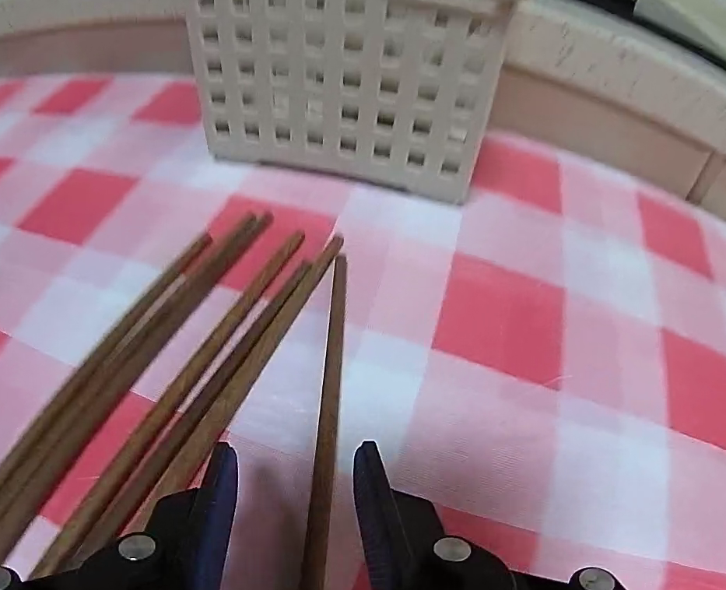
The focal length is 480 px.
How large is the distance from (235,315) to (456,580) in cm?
13.8

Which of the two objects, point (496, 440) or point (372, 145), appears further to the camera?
point (372, 145)

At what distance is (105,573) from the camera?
0.204 feet

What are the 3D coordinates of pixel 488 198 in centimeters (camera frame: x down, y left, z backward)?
(-5.2, -6.9, -25.2)

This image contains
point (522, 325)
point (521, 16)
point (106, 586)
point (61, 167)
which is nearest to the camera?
point (106, 586)

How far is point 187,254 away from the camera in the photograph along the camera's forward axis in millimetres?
204

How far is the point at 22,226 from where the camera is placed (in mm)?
213

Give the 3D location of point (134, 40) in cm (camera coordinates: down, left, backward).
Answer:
(-20.4, 16.8, -30.6)

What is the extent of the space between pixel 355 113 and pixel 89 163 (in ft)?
0.542

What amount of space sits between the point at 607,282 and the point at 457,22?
14.1 cm

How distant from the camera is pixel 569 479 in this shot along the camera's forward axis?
0.505ft

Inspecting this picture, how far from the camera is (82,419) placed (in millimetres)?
146

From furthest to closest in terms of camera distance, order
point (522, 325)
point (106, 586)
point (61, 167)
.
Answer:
1. point (61, 167)
2. point (522, 325)
3. point (106, 586)

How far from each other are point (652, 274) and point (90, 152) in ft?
1.111

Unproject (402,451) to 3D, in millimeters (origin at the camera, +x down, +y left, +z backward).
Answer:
(52, -14, -156)

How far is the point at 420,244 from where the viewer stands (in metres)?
0.222

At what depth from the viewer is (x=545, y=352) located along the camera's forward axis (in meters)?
0.190

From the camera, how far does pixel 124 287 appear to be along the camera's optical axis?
19.0cm

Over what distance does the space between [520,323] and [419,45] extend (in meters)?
0.124

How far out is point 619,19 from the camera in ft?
0.837

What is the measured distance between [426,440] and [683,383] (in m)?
0.134

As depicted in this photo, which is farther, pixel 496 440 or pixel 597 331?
pixel 597 331

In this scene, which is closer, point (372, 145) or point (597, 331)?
point (597, 331)
